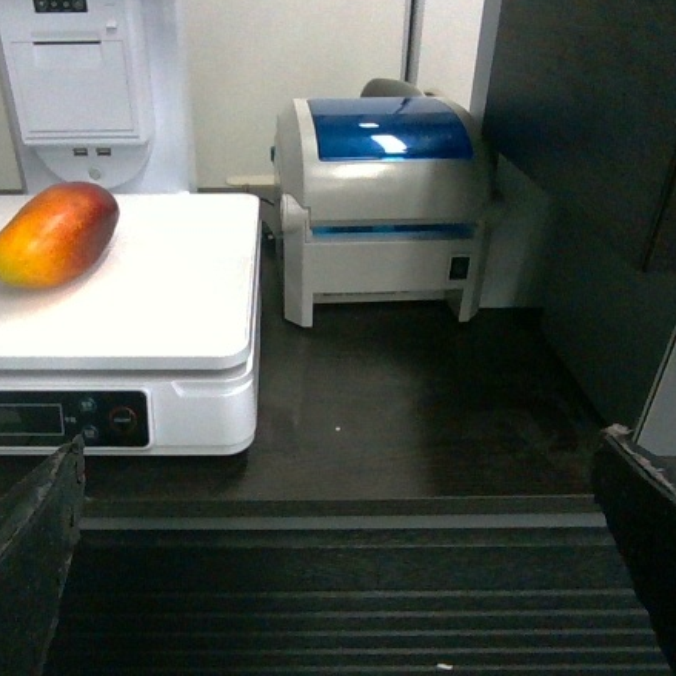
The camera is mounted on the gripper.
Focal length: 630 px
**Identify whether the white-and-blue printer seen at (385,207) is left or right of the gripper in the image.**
right

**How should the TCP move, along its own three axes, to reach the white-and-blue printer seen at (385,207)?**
2.9 inches to the right, 4.0 inches down, 15.8 inches forward

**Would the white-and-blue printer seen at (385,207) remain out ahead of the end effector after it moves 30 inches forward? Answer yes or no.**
No

